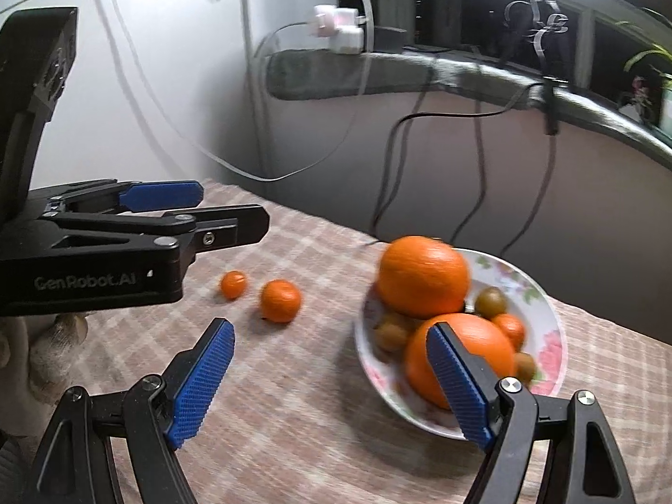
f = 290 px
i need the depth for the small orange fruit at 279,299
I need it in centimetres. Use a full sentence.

The distance between the lens and the small orange fruit at 279,299 is 23.3 cm.

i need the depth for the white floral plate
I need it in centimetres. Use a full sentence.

The distance between the lens and the white floral plate is 21.2 cm.

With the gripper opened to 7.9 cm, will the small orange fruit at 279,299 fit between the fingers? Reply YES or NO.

YES

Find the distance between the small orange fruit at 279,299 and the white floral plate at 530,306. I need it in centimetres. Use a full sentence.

A string stretched from the small orange fruit at 279,299 to the white floral plate at 530,306 would measure 22.1 cm.

